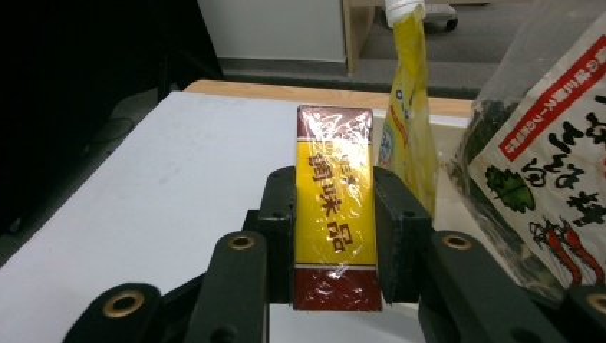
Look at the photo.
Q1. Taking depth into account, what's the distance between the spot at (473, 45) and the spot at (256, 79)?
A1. Roughly 109cm.

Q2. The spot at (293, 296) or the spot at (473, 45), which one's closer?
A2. Looks like the spot at (293, 296).

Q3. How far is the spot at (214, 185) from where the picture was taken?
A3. Around 38cm.

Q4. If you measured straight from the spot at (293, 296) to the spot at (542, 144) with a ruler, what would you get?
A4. roughly 16cm

